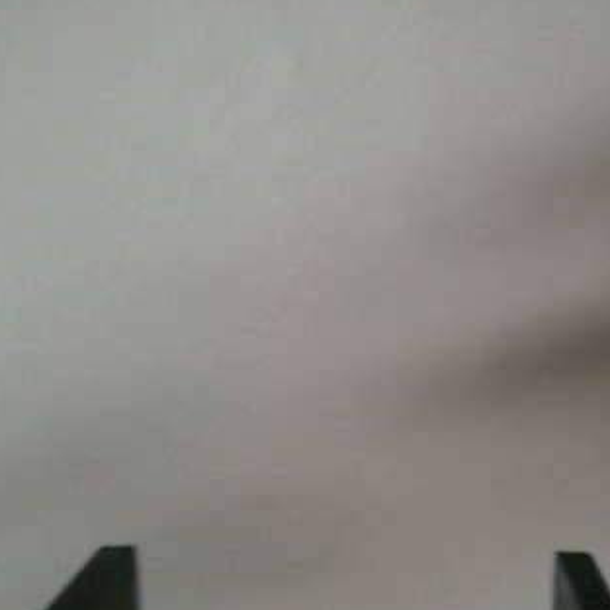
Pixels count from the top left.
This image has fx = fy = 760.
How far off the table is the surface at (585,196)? Its height is 0.0 centimeters.
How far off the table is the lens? The camera is at 27.9 centimeters.
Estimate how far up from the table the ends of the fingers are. I'd estimate 14.1 centimeters.
